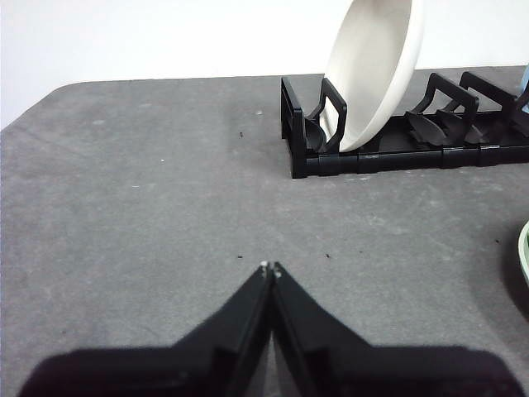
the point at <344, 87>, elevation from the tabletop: 66 millimetres
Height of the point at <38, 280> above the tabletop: 0 millimetres
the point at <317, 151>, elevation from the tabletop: 23 millimetres
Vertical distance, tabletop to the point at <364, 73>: 89 millimetres
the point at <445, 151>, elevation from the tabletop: 19 millimetres
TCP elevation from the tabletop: 123 millimetres
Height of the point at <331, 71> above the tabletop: 78 millimetres
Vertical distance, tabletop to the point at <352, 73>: 83 millimetres
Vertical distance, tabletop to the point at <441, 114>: 30 millimetres
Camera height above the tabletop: 217 millimetres
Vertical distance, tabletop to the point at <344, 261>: 0 millimetres
